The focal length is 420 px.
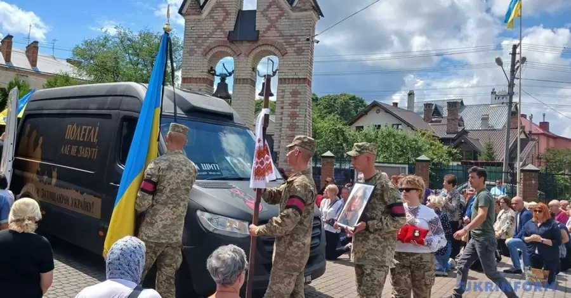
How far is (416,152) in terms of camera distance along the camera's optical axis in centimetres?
3216

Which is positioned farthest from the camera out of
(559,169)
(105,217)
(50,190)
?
(559,169)

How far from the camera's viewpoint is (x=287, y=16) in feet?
36.1

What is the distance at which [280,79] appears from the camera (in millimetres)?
11008

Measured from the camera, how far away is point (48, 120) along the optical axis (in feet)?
22.5

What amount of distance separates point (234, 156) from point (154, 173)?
1607 millimetres

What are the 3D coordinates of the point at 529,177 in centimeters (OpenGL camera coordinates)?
(859, -99, -1488)

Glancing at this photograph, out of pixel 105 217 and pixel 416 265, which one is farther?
pixel 105 217

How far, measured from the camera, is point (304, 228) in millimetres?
3693

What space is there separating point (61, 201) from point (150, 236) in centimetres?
277

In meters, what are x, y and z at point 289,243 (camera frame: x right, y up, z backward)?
(0.04, -0.81, -3.65)

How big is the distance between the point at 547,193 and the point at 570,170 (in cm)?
3267

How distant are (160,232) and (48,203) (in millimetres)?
3298

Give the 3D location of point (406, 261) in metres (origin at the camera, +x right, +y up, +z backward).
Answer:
(1.22, -1.13, -4.26)

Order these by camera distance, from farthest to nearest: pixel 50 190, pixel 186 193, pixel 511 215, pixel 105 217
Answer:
pixel 511 215 > pixel 50 190 > pixel 105 217 > pixel 186 193

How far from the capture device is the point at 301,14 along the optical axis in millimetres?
10875

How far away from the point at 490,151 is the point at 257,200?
1711 inches

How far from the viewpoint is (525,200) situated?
1488 centimetres

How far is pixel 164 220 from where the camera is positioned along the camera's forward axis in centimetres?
393

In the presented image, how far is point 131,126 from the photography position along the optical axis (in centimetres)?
536

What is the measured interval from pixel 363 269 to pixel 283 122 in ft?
24.2

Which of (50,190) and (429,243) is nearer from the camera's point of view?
(429,243)

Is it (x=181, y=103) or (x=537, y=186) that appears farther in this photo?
(x=537, y=186)
